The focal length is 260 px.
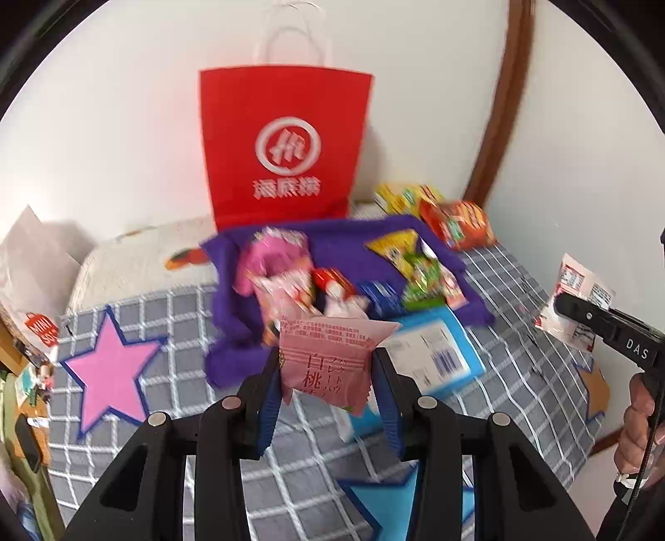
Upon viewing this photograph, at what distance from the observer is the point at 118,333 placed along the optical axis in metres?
0.243

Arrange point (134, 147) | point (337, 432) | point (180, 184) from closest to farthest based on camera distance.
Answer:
1. point (337, 432)
2. point (134, 147)
3. point (180, 184)

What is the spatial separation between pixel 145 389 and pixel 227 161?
29.5cm

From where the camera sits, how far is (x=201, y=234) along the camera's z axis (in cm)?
39.8

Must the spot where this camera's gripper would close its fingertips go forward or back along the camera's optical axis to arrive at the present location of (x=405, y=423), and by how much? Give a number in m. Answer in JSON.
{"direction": "back", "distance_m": 0.065}

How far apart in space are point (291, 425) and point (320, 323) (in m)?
0.165

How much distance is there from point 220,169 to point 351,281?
236 millimetres

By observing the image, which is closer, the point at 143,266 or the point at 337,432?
the point at 337,432

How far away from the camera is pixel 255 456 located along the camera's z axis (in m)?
0.061

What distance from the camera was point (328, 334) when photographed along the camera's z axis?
106 mm

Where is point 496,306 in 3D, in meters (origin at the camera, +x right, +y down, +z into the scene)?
(0.281, 0.028, 0.359)

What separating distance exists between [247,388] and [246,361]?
6.19 inches

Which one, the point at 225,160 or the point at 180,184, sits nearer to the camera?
the point at 225,160

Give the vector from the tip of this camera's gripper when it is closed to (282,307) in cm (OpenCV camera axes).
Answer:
(-4.6, -1.6, 12.7)

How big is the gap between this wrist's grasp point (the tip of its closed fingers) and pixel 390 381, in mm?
52

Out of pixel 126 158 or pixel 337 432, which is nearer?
pixel 337 432

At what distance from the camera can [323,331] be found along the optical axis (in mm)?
106

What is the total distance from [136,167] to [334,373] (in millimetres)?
458

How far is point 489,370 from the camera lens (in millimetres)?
280

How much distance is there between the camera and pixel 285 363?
0.107 metres

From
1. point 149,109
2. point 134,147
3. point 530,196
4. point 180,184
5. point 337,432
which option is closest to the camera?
point 337,432

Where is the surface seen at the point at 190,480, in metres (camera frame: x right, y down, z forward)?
(-0.126, 0.174, 0.159)

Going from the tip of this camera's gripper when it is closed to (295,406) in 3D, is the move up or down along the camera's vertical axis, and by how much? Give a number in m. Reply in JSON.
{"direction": "down", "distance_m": 0.081}

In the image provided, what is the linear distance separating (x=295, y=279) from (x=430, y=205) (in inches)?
12.68

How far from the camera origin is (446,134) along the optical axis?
49.5 centimetres

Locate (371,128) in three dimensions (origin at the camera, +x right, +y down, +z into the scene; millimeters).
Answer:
(88, -322, 436)

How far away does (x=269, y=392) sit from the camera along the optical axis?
84 mm
